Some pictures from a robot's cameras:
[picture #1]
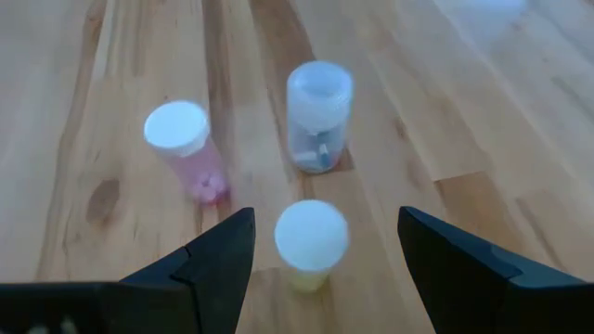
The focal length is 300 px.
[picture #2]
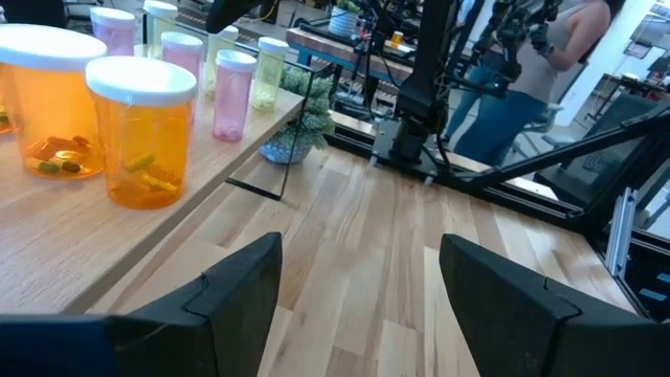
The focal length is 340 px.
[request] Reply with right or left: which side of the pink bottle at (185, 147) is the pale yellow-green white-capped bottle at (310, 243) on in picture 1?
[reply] Right.
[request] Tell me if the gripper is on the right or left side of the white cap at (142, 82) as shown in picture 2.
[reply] Right.
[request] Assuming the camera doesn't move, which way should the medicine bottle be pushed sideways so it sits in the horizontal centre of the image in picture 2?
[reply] Right.
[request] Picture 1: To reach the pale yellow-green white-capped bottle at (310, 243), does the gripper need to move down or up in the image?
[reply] Down.
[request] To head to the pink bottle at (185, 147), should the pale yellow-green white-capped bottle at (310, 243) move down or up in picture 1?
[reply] Up.
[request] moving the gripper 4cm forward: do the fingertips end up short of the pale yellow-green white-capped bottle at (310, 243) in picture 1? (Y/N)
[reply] N.
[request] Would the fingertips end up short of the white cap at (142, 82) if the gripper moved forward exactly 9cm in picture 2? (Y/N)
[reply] N.
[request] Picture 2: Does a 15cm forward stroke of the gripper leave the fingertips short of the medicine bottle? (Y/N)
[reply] N.
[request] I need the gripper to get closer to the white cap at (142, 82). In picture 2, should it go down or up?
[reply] Up.
